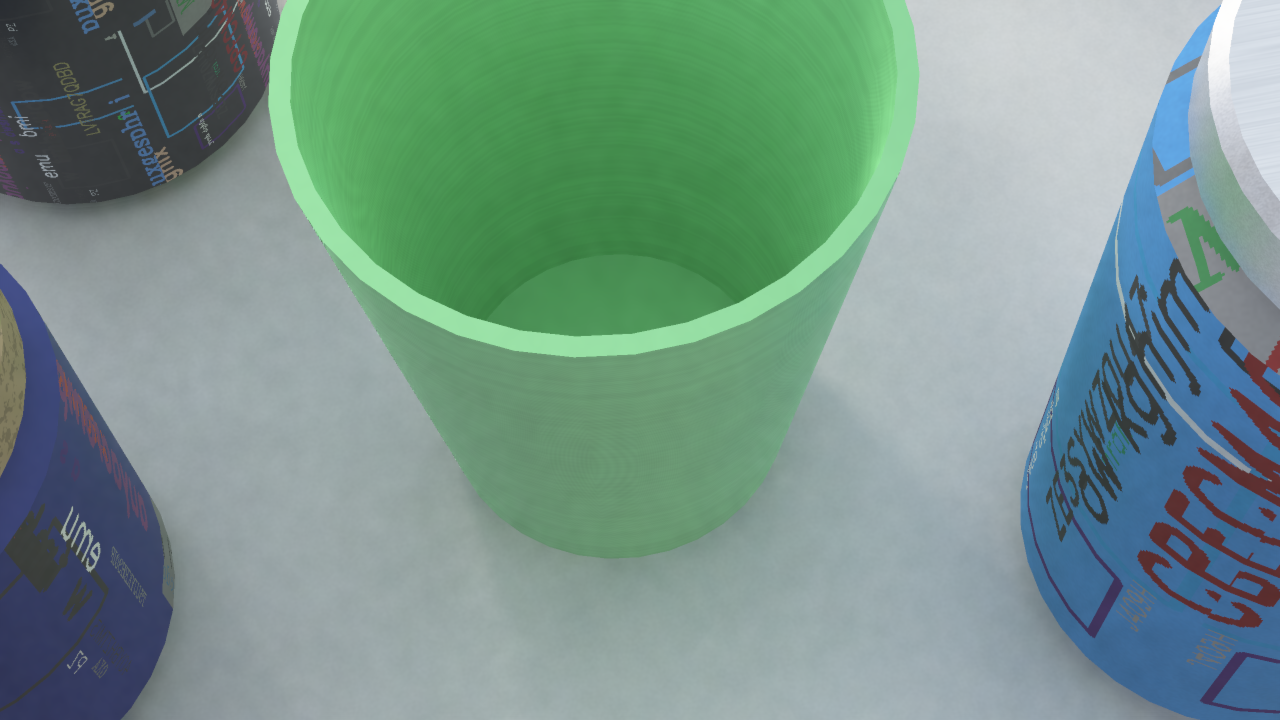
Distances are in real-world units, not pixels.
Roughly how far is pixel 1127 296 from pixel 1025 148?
13.2 centimetres

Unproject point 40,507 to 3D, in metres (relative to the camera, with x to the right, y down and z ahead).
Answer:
(-0.085, 0.021, 0.293)

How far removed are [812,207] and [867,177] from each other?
0.041 metres

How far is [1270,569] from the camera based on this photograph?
0.290 m

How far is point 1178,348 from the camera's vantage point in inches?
10.47

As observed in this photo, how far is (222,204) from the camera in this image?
40.5cm

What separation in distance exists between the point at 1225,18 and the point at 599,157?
14.3 cm

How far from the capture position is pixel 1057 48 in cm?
41.7

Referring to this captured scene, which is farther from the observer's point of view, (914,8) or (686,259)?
(914,8)

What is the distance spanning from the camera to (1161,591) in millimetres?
315

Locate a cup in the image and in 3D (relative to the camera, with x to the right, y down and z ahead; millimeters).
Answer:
(599, 229), at (-8, -24, 387)

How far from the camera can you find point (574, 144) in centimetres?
36.5

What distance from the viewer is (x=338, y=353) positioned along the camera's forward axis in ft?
1.279

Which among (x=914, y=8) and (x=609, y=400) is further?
(x=914, y=8)

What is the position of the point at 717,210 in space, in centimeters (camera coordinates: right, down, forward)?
(1.4, -2.7, 37.2)

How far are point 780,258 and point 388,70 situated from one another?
0.080 m

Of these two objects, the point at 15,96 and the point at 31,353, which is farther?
the point at 15,96

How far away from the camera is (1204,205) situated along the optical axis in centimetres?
25.5
